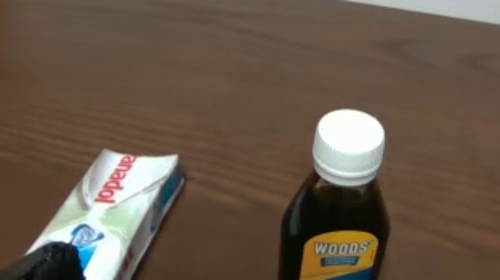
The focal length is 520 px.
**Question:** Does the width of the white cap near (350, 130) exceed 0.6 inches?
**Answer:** yes

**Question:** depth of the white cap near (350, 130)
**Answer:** around 8.7 inches

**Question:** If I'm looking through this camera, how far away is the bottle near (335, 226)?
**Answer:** around 9.1 inches

